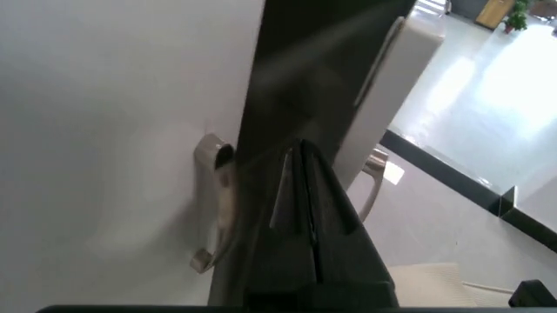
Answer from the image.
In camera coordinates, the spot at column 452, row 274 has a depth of 29.6 centimetres.
